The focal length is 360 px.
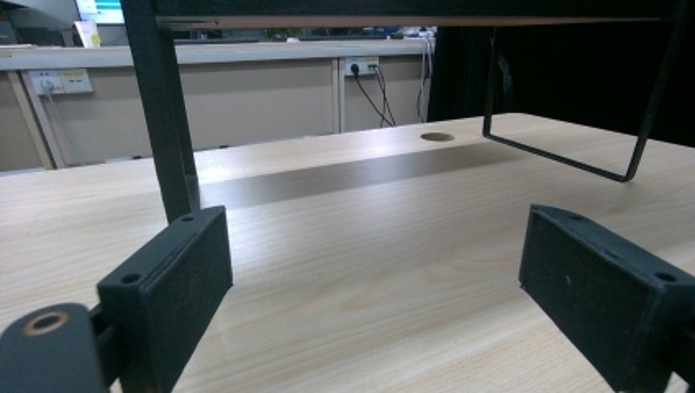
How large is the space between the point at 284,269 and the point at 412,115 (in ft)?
5.07

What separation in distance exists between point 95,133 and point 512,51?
57.47 inches

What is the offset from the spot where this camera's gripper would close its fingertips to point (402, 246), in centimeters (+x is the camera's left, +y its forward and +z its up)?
(-2.4, 10.5, -2.3)

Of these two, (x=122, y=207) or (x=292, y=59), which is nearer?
(x=122, y=207)

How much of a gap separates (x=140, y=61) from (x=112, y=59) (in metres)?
1.27

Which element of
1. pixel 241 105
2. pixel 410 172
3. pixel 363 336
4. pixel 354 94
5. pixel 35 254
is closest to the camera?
pixel 363 336

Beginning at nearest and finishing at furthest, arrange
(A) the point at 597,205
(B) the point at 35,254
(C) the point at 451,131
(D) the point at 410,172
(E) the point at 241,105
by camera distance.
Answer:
(B) the point at 35,254, (A) the point at 597,205, (D) the point at 410,172, (C) the point at 451,131, (E) the point at 241,105

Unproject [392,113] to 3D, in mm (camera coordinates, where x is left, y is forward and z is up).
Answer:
(-205, 1602, 376)

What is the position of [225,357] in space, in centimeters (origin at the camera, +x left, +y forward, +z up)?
(4.9, 14.4, -6.5)

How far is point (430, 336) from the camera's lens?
15.2 cm

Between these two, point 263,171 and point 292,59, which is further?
point 292,59

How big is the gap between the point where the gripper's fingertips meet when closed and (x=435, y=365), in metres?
0.07

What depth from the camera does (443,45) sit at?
154.0 cm

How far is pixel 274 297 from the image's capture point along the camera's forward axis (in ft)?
0.58

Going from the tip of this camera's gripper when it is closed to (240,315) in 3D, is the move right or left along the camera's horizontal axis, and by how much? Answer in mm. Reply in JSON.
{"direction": "left", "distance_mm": 60}

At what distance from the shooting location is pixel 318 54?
4.485 feet

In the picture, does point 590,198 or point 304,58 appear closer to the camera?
point 590,198

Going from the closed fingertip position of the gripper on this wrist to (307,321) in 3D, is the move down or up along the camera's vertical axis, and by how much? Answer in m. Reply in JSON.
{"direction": "down", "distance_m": 0.049}

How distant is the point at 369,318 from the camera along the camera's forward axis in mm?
163

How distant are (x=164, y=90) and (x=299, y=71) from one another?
51.66 inches

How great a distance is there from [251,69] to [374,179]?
3.783 feet

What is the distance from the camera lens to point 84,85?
3.753 feet

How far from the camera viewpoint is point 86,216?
10.57 inches

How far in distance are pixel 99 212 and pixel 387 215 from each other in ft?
0.73

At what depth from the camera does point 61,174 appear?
1.154 ft

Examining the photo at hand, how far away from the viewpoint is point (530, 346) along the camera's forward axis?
0.15 m

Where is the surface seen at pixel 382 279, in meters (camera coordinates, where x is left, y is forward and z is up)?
(-0.019, 0.190, -0.044)
